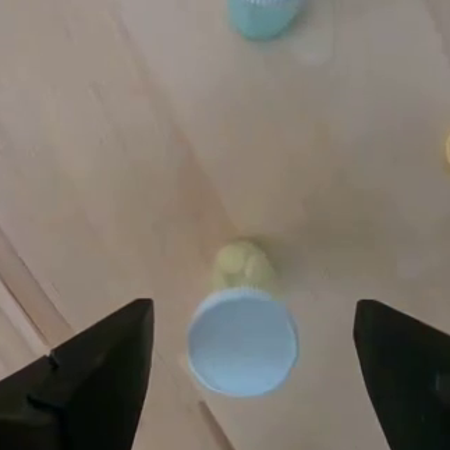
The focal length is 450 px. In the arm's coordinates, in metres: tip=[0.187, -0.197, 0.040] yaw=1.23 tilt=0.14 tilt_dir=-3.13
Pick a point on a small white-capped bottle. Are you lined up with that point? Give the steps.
Small white-capped bottle: pixel (241, 336)
Going straight down, the gripper lands at: (263, 321)
Gap right in the image ≈ -0.006 m
Gap up in the image ≈ -0.002 m
Image right, in the arm's axes = (cos(yaw), sin(yaw)) = (cos(1.23), sin(1.23)) = (0.334, 0.942)
Image up, in the arm's axes = (-sin(yaw), cos(yaw)) = (-0.942, 0.334)
Move = gap right × image right + gap up × image up = -0.006 × (0.334, 0.942) + (-0.002) × (-0.942, 0.334) = (0.000, -0.006) m
Target = tip + move = (0.187, -0.197) + (0.000, -0.006) = (0.187, -0.203) m
Distance to move = √(0.000² + (-0.006)²) = 0.006 m
Lined up (within 0.02 m)? 0.006 < 0.02, so yes
